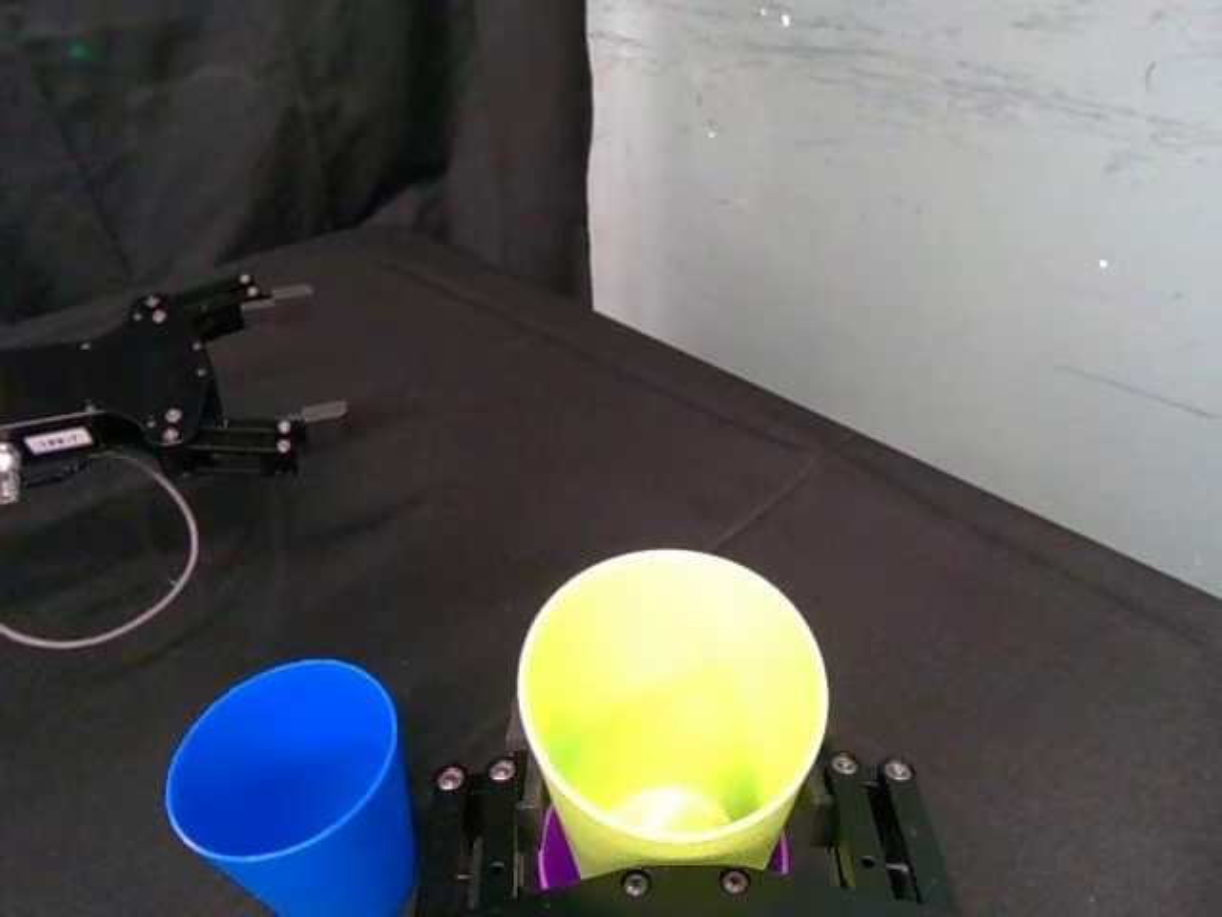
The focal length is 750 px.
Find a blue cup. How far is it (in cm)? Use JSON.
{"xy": [287, 788], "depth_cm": 26.0}
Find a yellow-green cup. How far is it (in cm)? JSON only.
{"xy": [673, 679], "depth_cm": 17.6}
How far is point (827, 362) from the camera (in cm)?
80.2
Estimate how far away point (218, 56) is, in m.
0.63
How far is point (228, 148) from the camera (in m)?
0.68
